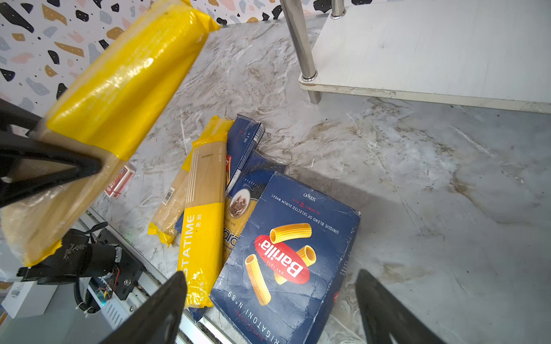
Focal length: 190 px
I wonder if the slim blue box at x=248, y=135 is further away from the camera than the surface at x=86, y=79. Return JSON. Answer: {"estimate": true}
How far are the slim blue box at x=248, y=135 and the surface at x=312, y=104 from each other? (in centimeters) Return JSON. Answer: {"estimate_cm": 15.6}
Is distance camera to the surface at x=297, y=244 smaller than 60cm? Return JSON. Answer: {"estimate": true}
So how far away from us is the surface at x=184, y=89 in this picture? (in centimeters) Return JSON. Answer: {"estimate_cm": 64.8}
